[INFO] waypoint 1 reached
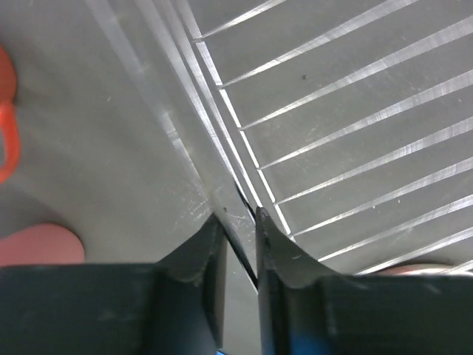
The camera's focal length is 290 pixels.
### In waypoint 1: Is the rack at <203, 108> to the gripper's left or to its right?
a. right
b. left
b

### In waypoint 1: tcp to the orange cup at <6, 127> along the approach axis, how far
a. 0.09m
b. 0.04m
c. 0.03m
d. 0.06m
d

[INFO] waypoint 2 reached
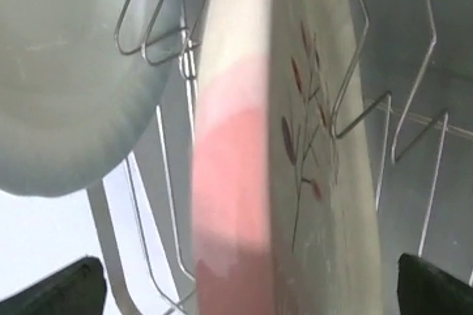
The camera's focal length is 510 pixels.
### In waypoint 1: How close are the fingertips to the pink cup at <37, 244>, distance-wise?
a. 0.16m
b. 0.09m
a

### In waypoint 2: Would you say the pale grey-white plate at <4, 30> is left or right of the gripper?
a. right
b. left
b

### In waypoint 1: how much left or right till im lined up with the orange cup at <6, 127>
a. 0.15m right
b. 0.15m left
b

